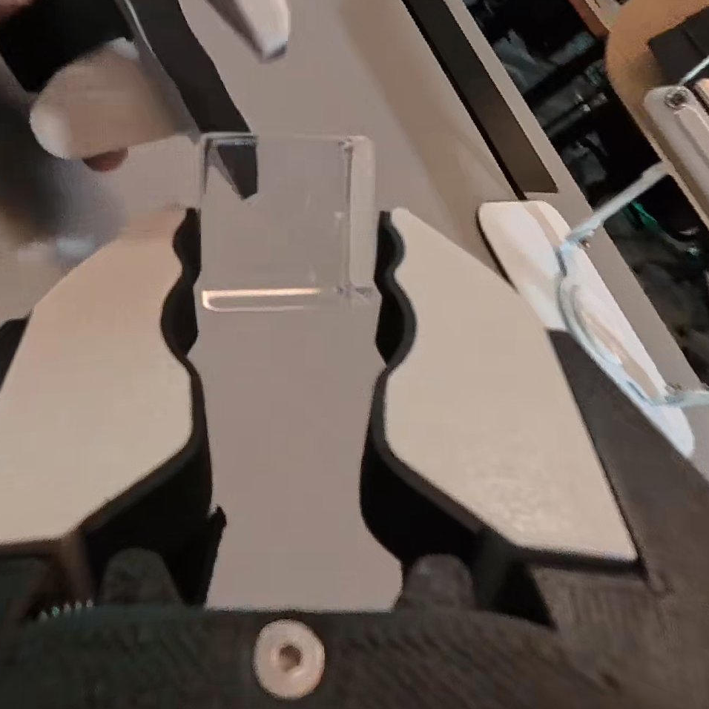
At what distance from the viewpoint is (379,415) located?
82mm

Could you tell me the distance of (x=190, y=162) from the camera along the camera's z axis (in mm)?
245

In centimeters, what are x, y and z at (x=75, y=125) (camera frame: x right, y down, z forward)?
(-8.9, -7.3, 17.0)

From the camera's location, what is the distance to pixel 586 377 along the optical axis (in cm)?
9.1

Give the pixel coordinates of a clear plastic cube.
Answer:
(282, 221)

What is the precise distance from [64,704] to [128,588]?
1.1cm

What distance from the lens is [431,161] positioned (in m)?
0.41

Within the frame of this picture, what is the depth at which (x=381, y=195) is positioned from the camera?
350mm

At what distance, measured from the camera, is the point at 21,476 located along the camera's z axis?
0.07 metres

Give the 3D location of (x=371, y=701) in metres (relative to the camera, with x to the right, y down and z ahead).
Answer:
(0.001, 0.027, 0.055)

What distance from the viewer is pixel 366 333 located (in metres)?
0.29

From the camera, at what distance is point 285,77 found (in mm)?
325
